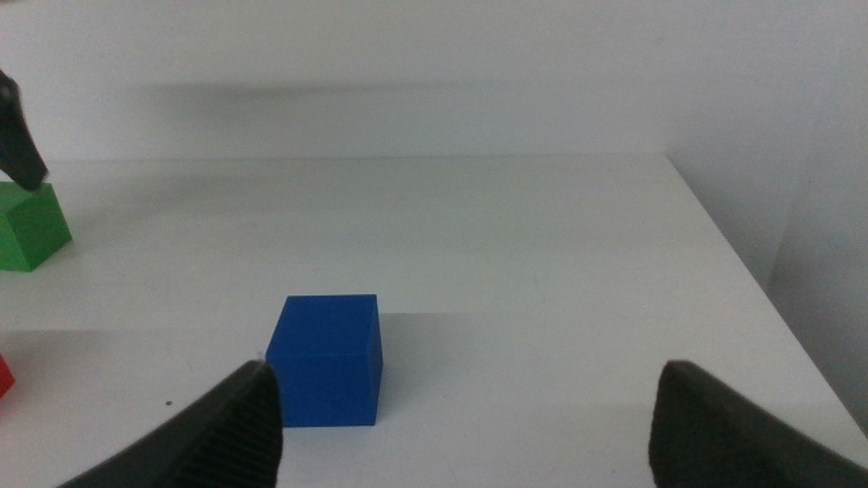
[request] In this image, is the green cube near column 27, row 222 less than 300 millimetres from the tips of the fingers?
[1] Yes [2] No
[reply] [2]
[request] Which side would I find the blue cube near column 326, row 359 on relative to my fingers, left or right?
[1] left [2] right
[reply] [1]
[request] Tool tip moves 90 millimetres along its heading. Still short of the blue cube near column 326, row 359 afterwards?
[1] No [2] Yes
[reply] [2]
